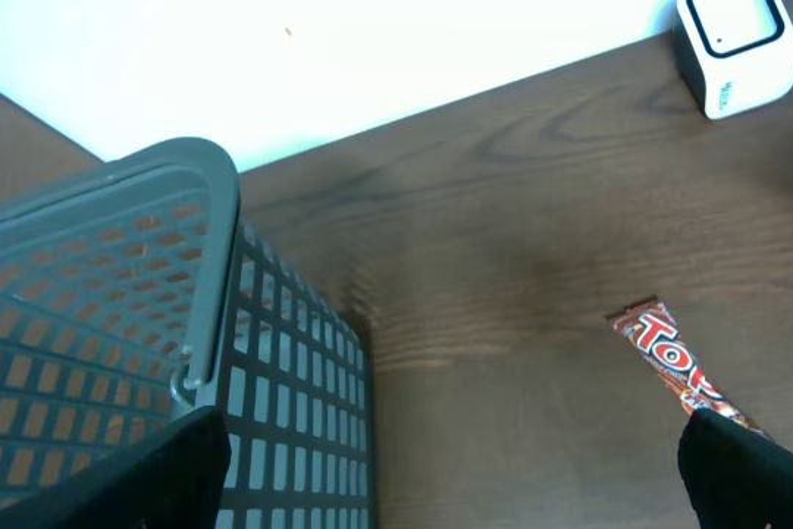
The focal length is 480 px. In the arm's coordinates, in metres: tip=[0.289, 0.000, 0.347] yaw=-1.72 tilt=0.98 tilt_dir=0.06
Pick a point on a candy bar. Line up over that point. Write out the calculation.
Candy bar: pixel (679, 366)
Going straight down, the gripper lands at: (572, 500)
Offset right in the image ≈ 0.102 m
Offset up in the image ≈ 0.102 m
Image right, in the arm's axes = (cos(yaw), sin(yaw)) = (cos(-1.72), sin(-1.72)) = (-0.149, -0.989)
Image up, in the arm's axes = (-sin(yaw), cos(yaw)) = (0.989, -0.149)
Move = offset right · image right + offset up · image up = 0.102 · (-0.149, -0.989) + 0.102 · (0.989, -0.149) = (0.086, -0.116) m
New position = tip + move = (0.289, 0.000) + (0.086, -0.116) = (0.375, -0.116) m
Length of the move = √(0.086² + (-0.116)²) = 0.144 m
Lined up before the move (within 0.02 m)? 0.144 ≥ 0.02, so no
